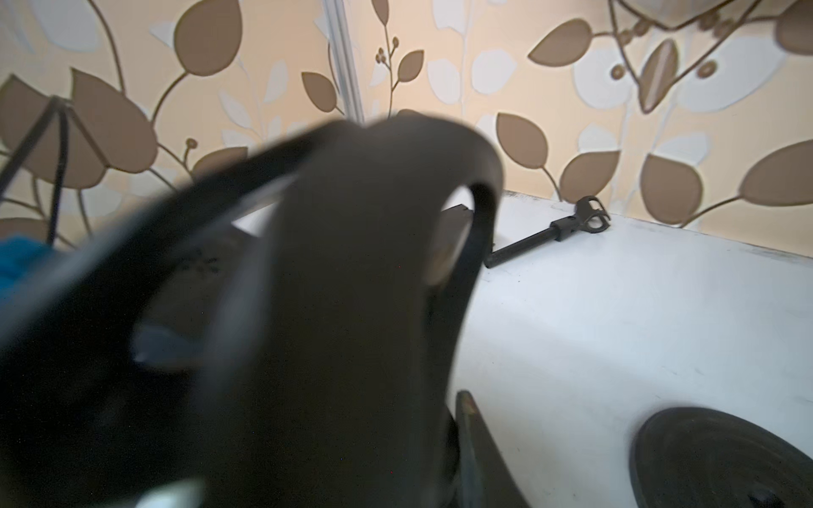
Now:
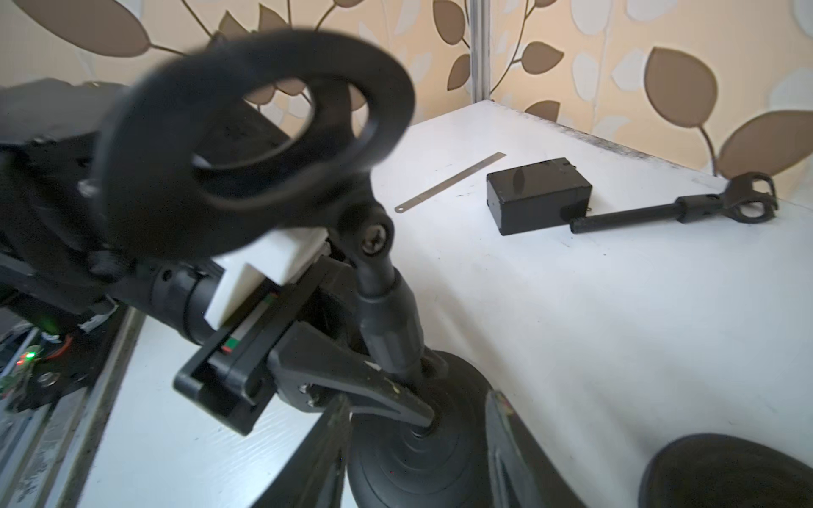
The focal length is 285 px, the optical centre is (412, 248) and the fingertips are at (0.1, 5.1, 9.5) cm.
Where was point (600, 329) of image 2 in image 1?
[543, 350]
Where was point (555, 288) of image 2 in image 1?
[494, 323]
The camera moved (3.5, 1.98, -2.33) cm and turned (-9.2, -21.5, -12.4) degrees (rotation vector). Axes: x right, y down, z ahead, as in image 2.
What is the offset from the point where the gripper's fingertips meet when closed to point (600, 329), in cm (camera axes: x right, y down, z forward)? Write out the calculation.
Same point in image 1: (543, 350)
Lens distortion: small
Without the rotation = (543, 350) rotated by (9.2, 21.5, 12.4) degrees = (664, 365)
Parallax in x = 664 - 600 = 64 px
Pixels from centre = 664 - 412 = 252 px
Depth = (focal length * move right - pixels from centre * move ahead) / parallax = (285 * 3.5 - 252 * (-2.33)) / 64 = (997.5 - (-587.16)) / 64 = 1584.66 / 64 = 24.8 cm
Right of the camera ~ 16.3 cm
Down from the camera ~ 6.6 cm
From the fingertips = (right, down, depth) - fingertips = (16.3, 6.6, 24.8) - (0.1, 5.1, 9.5) = (16.2, 1.5, 15.3) cm
Would closing now pinch that exact spot? no
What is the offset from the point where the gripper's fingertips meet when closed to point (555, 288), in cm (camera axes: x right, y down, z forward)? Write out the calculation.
Same point in image 1: (494, 323)
Lens distortion: small
Without the rotation = (494, 323) rotated by (9.2, 21.5, 12.4) degrees = (606, 316)
Parallax in x = 606 - 555 = 51 px
Pixels from centre = 606 - 412 = 194 px
Depth = (focal length * move right - pixels from centre * move ahead) / parallax = (285 * 3.5 - 194 * (-2.33)) / 51 = (997.5 - (-452.02)) / 51 = 1449.52 / 51 = 28.4 cm
Right of the camera ~ 14.2 cm
Down from the camera ~ 3.7 cm
From the fingertips = (right, down, depth) - fingertips = (14.2, 3.7, 28.4) - (0.1, 5.1, 9.5) = (14.1, -1.4, 18.9) cm
Would closing now pinch that exact spot? no
